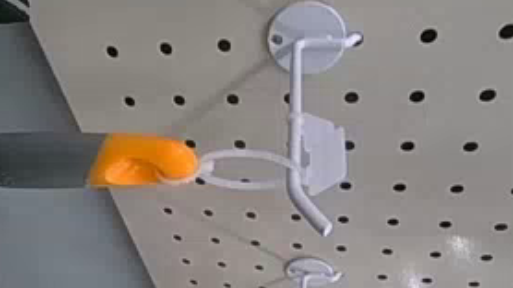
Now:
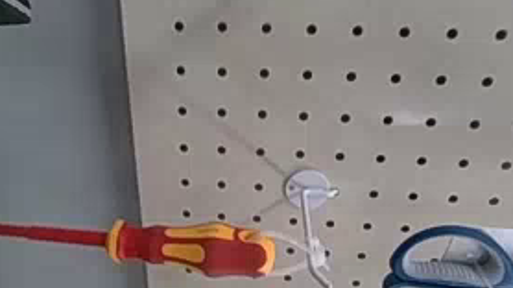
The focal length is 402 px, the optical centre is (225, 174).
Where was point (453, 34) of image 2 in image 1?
[476, 148]
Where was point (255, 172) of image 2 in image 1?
[255, 256]
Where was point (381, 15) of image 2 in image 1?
[380, 131]
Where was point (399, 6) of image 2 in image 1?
[403, 122]
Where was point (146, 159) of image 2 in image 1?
[146, 242]
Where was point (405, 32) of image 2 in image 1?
[412, 146]
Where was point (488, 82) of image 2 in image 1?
out of view
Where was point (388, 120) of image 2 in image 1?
[396, 223]
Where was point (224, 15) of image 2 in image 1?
[192, 132]
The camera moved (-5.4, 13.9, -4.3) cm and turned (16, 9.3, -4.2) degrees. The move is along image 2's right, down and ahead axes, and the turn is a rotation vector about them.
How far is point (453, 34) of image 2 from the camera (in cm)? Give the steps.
Match in image 1: (476, 148)
Lens distortion: small
With the camera's turn undone = (476, 148) rotated by (-16, -9.3, 4.2) degrees = (395, 275)
Shift in y = 275 − 34 = 241 px
Pixels from centre = 275 − 174 = 101 px
Depth = (focal length × move down − pixels from centre × move ahead) ÷ shift = (402 × 13.9 − 101 × (-4.3)) ÷ 241 = (5587.8 − (-434.3)) ÷ 241 = 6022.1 ÷ 241 = 25.0 cm
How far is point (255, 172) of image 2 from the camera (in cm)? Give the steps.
Match in image 1: (255, 256)
Lens distortion: small
With the camera's turn undone = (255, 256) rotated by (-16, -9.3, 4.2) degrees = (178, 384)
Shift in y = 384 − 172 = 212 px
Pixels from centre = 384 − 174 = 210 px
Depth = (focal length × move down − pixels from centre × move ahead) ÷ shift = (402 × 13.9 − 210 × (-4.3)) ÷ 212 = (5587.8 − (-903)) ÷ 212 = 6490.8 ÷ 212 = 30.6 cm
